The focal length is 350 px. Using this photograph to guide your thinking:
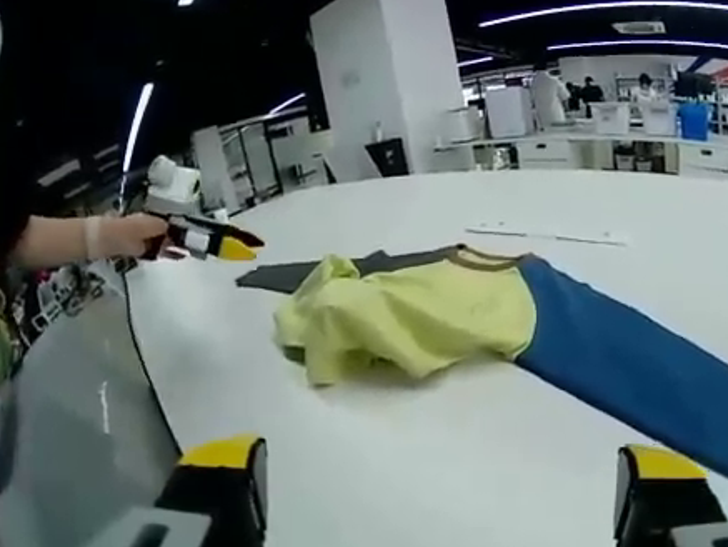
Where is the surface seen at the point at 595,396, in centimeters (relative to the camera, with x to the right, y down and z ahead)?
(17.3, 9.5, 21.4)

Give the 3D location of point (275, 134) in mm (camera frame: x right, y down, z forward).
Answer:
(-1652, -2436, 5788)

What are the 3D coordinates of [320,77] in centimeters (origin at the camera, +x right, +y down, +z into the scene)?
(-55.7, -209.4, 337.0)

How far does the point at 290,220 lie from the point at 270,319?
744 mm

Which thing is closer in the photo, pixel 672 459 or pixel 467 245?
pixel 672 459

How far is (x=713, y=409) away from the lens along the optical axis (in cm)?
14.4

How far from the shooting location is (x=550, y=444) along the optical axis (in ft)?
0.644

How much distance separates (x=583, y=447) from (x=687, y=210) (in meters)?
0.611

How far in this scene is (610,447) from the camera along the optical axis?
17.1 centimetres

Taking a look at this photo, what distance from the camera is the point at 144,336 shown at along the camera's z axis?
613mm

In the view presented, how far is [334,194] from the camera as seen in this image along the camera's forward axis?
1.527m

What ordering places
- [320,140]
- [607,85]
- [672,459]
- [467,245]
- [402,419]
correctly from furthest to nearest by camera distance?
1. [607,85]
2. [320,140]
3. [467,245]
4. [402,419]
5. [672,459]

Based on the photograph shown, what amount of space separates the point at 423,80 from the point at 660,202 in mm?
2977

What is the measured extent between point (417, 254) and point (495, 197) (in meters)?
0.366

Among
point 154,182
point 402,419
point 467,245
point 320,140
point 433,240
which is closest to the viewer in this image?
point 402,419

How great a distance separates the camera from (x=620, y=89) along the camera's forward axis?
4.448 meters

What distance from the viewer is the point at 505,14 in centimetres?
390.5

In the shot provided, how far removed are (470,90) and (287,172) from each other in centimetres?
349.1

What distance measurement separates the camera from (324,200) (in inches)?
56.67

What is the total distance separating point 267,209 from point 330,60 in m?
2.391

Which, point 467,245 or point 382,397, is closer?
point 382,397

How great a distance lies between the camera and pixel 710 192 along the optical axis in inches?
20.23

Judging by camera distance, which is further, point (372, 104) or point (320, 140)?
point (320, 140)
